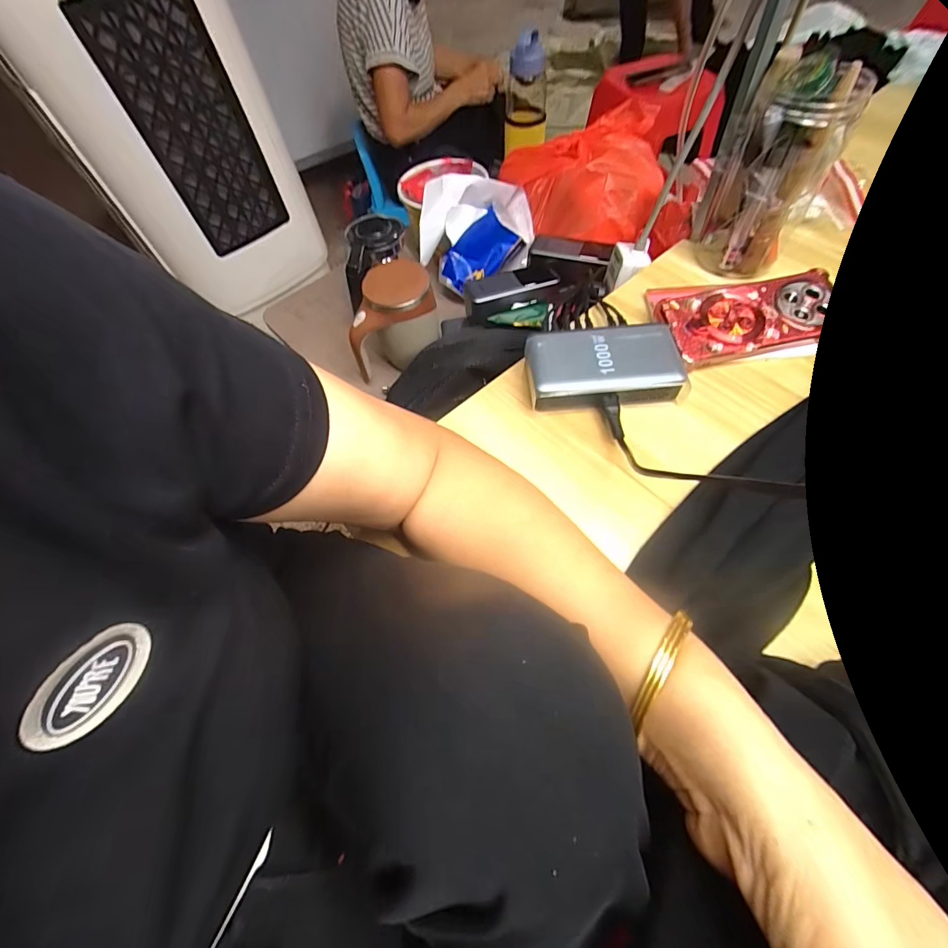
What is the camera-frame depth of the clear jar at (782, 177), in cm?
40.5
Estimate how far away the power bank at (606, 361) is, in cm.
38.7
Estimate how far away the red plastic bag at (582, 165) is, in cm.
63.6
